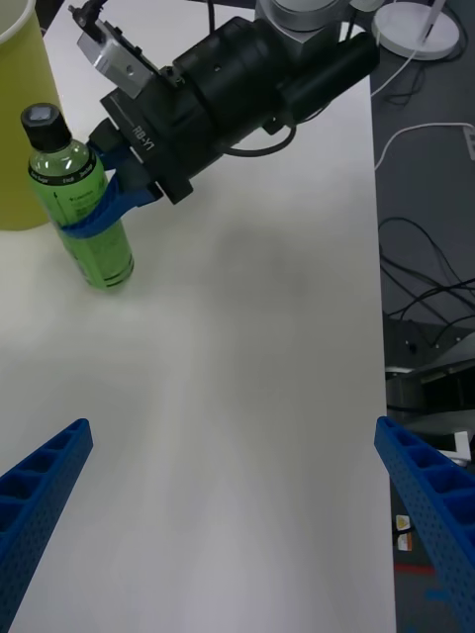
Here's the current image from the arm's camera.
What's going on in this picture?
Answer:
A black robot arm with blue fingers holds a green bottle with a black cap over a white table, next to a yellow-green container, while another gripper's blue fingers frame the view.
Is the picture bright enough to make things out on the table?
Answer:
Yes, the tabletop is well lit and the things on it are easy to make out.
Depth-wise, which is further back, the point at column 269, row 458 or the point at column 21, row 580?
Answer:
The point at column 269, row 458, by depth.
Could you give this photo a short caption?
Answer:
Robot arm gripping a green bottle
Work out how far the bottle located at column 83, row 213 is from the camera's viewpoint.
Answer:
I'd estimate 333 millimeters.
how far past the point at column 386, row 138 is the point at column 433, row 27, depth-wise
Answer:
Close to 304 millimeters.
